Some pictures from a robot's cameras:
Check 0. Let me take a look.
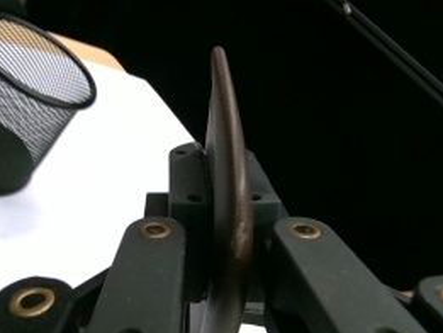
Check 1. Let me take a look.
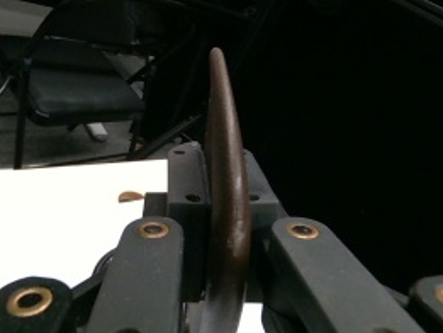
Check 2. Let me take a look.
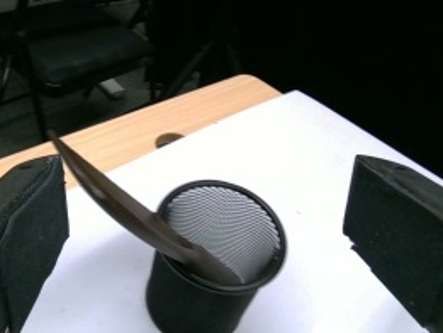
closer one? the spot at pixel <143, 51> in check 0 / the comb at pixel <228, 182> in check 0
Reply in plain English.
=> The comb at pixel <228, 182> in check 0 is closer to the camera.
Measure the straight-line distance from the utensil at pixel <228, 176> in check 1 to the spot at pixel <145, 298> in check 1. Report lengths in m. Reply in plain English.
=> Best guess: 0.04 meters.
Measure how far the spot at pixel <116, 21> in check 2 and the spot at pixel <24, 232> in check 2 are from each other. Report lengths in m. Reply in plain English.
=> About 1.23 meters.
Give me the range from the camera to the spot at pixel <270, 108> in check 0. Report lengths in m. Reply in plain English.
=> The depth is 1.26 meters.
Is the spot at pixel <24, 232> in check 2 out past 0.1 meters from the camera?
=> no
